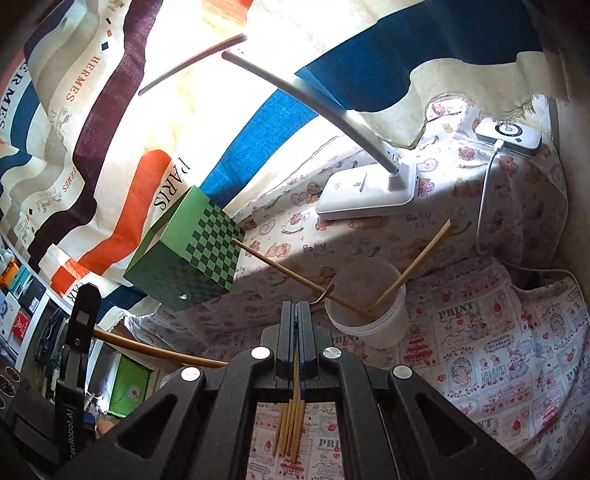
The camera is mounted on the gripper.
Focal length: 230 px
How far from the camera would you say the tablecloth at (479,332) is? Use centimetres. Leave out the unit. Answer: 20.5
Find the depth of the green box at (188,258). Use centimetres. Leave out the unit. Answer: 28.2
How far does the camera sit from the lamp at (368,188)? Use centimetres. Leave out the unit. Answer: 24.6
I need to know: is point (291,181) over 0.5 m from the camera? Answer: nope
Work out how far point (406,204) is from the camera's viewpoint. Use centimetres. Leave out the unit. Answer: 20.8
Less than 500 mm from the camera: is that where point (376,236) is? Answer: yep
